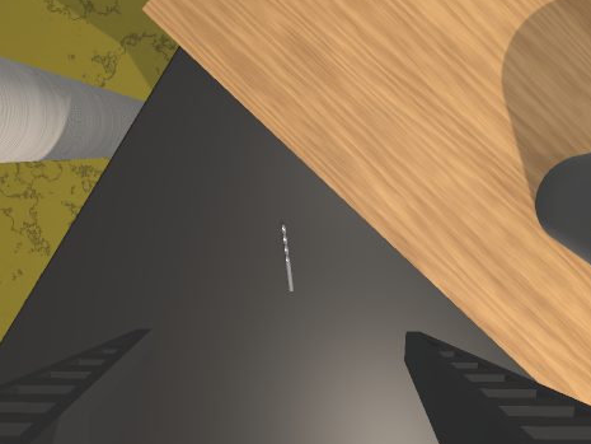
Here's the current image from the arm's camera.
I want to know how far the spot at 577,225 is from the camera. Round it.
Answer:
26 centimeters
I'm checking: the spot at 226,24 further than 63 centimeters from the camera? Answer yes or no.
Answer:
no
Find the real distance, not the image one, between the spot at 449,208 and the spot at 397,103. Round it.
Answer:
8 centimeters
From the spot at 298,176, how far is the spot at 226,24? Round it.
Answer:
11 centimeters
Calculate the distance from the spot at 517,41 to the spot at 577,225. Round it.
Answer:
13 centimeters
